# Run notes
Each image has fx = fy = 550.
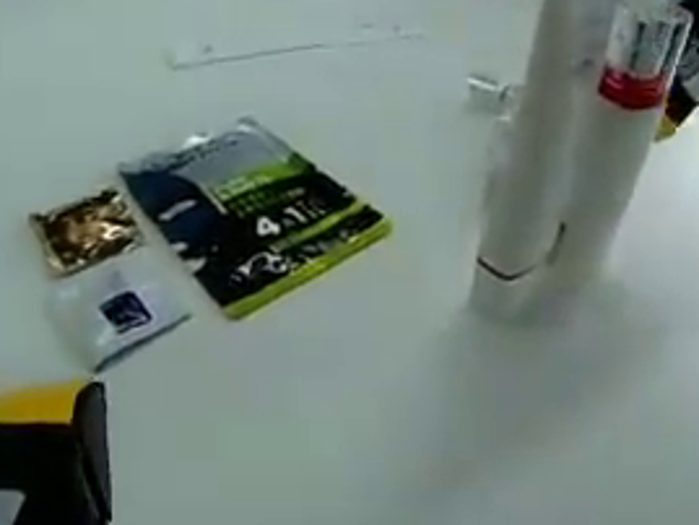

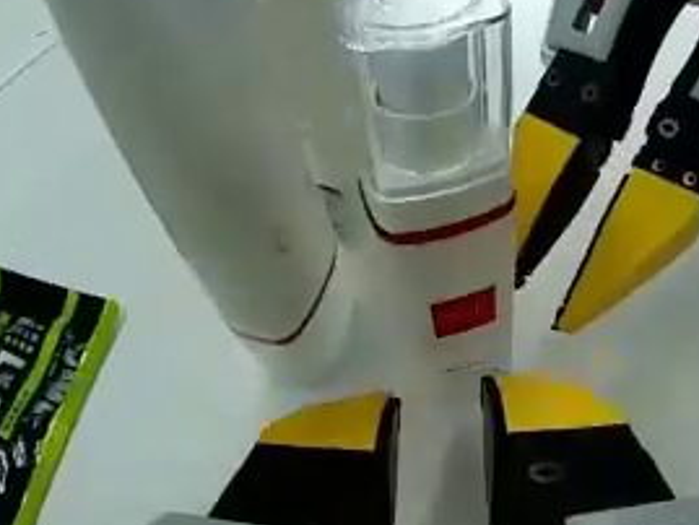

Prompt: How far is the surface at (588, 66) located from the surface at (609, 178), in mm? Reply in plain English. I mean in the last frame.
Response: roughly 85 millimeters

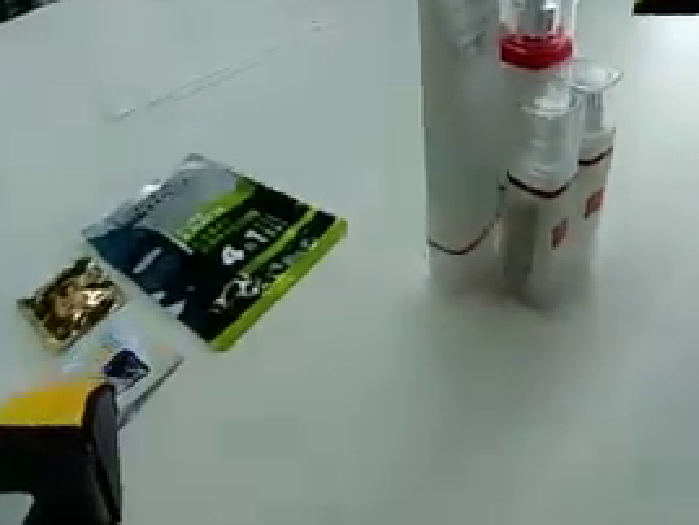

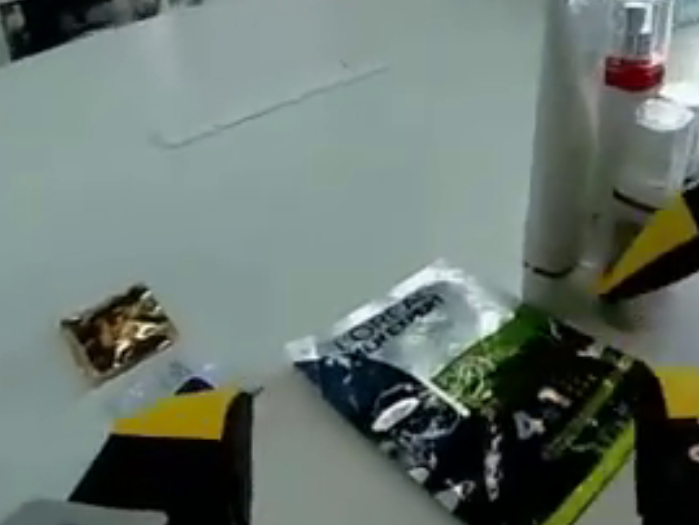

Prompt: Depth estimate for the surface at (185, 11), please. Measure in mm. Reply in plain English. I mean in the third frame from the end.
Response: Maybe 87 millimeters.

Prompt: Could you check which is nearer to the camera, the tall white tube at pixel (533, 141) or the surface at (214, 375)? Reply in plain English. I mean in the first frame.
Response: The tall white tube at pixel (533, 141) is closer to the camera.

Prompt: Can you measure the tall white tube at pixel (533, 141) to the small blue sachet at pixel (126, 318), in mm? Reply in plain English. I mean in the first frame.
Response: Around 213 millimeters, point to point.

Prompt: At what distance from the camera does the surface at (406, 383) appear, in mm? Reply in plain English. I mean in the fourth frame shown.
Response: Roughly 265 millimeters from the viewpoint.

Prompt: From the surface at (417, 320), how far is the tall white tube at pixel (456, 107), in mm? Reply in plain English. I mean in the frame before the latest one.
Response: Looks like 123 millimeters.

